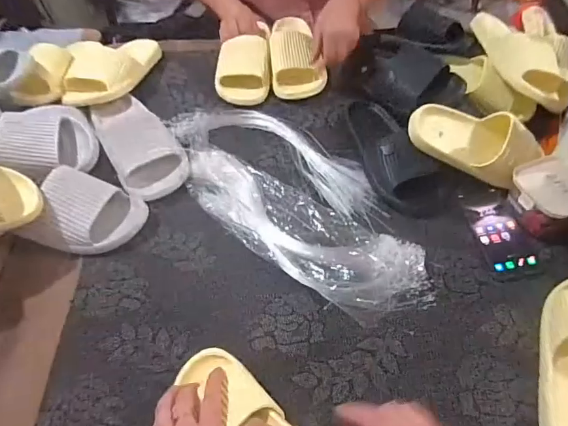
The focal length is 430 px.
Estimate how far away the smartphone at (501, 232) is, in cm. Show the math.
Edges: (487, 201), (524, 275)
Real size across the view ~ 12.7 cm
Size in pixels = sqrt((524 - 487)**2 + (275 - 201)**2) = 83 px
Distance = focal length * real size / size in pixels = 430 * 12.7 / 83 = 65.8 cm
